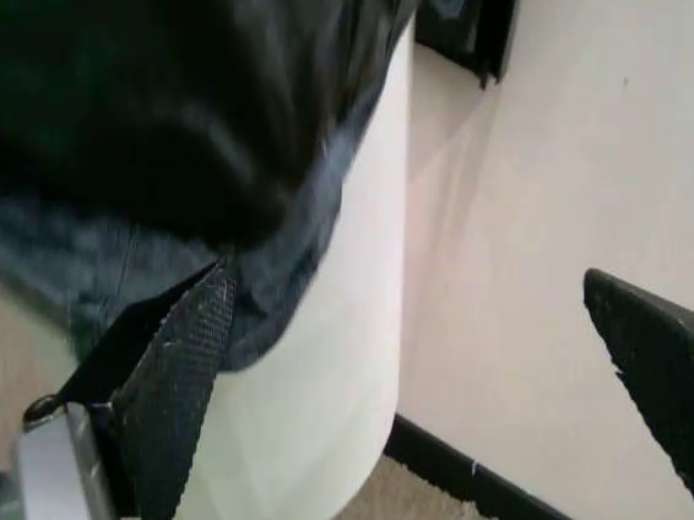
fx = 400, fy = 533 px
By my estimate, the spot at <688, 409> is 8.3 centimeters from the camera.
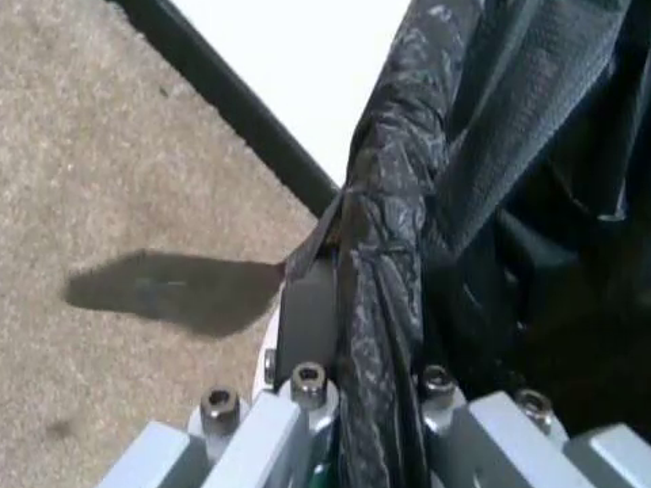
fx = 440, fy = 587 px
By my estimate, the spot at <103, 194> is 39.7 centimeters from the camera.
